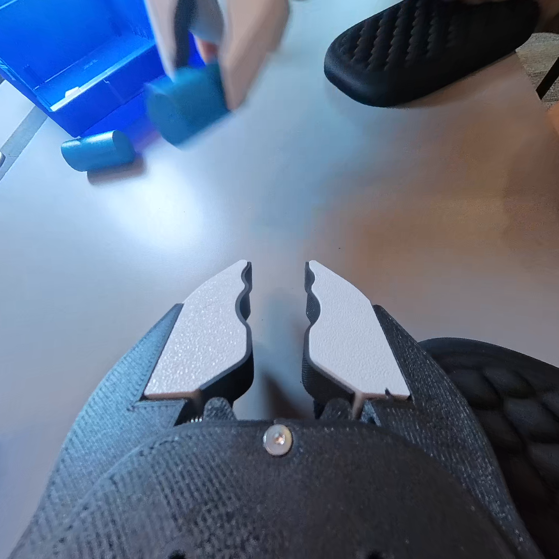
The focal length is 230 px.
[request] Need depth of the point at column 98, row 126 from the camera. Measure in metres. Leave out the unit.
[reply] 0.257
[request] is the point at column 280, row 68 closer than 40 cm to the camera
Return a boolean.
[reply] True
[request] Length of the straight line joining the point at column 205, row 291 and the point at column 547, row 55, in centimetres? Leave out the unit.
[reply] 207.1
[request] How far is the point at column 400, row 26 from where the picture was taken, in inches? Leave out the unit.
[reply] 9.1
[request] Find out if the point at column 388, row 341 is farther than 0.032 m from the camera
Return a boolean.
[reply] True
